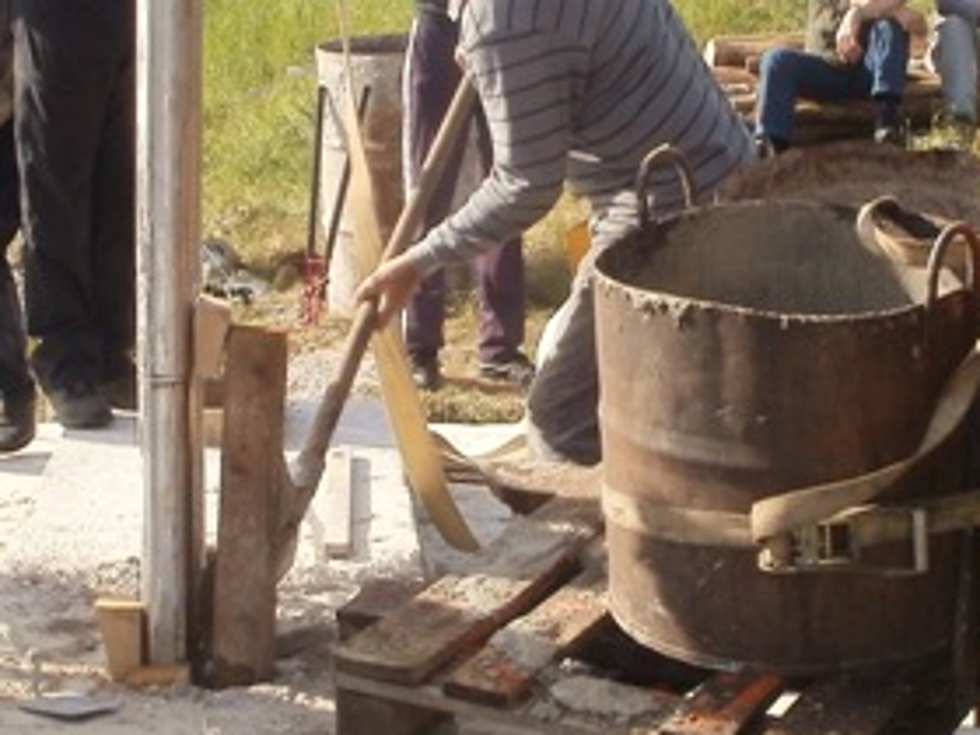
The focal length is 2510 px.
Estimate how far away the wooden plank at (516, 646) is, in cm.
397.3
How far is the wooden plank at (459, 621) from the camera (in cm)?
405.1
